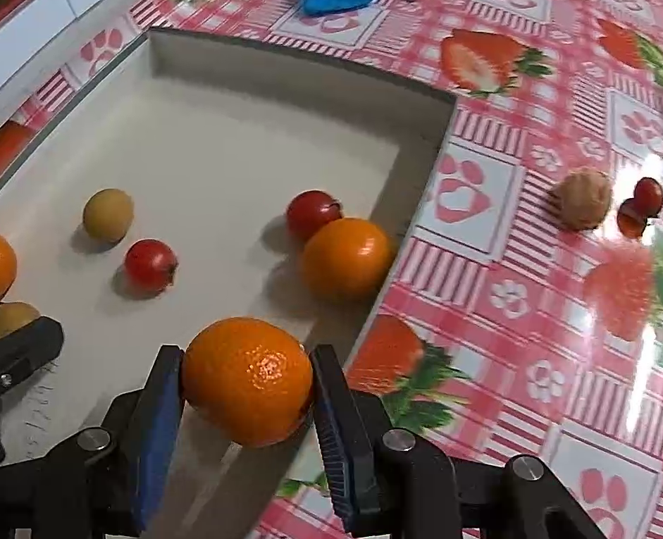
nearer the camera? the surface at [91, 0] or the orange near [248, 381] orange near [248, 381]
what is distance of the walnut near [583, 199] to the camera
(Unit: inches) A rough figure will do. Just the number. 8
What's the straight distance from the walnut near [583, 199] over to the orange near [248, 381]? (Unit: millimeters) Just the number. 184
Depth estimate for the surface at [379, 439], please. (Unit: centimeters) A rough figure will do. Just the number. 8
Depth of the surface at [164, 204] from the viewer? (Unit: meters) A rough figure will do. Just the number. 0.21
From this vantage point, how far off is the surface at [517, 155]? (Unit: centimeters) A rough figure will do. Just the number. 22
